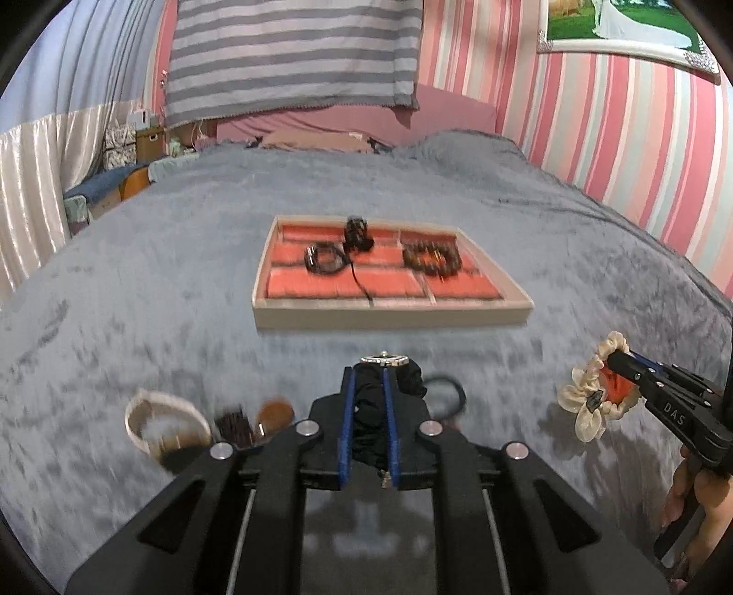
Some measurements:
**Question:** Depth of the beige tray located at (390, 316) from the viewer?
1. 14.9 cm
2. 27.8 cm
**Answer:** 2

**Question:** Order the black scrunchie located at (367, 417) and the cream scrunchie located at (589, 403) by distance to the camera: which is closest?
1. the cream scrunchie
2. the black scrunchie
**Answer:** 2

**Question:** Depth estimate for pixel (167, 261), please.
1. 34.8 cm
2. 18.4 cm
**Answer:** 1

**Question:** checking depth order, pixel (358, 487) or pixel (389, 364) nearer the camera?
1. pixel (358, 487)
2. pixel (389, 364)
**Answer:** 2

